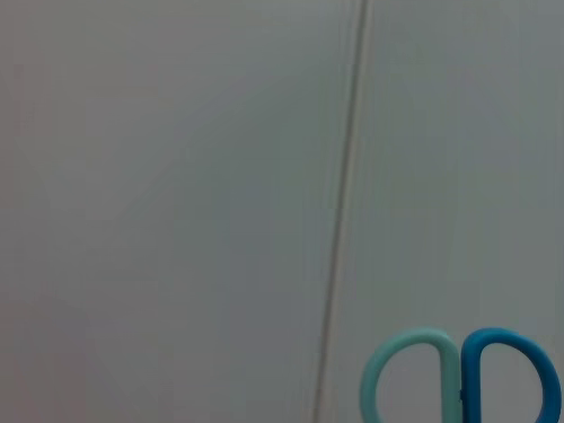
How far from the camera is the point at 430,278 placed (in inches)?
22.13

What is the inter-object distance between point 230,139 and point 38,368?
17.0 cm

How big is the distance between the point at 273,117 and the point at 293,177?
0.042 m

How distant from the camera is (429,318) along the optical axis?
558mm

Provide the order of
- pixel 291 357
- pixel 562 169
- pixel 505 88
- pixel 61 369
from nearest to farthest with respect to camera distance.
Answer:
pixel 61 369
pixel 291 357
pixel 505 88
pixel 562 169

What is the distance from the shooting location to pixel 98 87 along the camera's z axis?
363 mm

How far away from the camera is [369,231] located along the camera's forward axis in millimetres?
510

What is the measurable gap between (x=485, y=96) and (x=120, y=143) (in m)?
0.392

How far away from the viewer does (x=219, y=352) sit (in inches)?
16.10

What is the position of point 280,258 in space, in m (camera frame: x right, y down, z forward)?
(-0.001, 0.031, 0.447)

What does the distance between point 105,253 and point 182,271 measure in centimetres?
4.9

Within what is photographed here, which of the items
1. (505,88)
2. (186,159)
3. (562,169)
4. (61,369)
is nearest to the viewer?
(61,369)

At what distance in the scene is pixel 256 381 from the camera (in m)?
0.427

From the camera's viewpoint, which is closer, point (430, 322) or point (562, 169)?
point (430, 322)

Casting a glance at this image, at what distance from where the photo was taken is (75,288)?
1.147ft

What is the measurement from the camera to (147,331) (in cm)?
37.7

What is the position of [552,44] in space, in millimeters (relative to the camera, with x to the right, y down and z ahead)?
(293, -181, 742)

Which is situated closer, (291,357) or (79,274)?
(79,274)

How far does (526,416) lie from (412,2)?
1.319ft

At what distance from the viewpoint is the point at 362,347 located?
1.637ft

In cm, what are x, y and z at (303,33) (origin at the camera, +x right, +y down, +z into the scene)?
(1.5, -12.4, 47.3)

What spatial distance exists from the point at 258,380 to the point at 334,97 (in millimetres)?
203

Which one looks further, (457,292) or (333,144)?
(457,292)
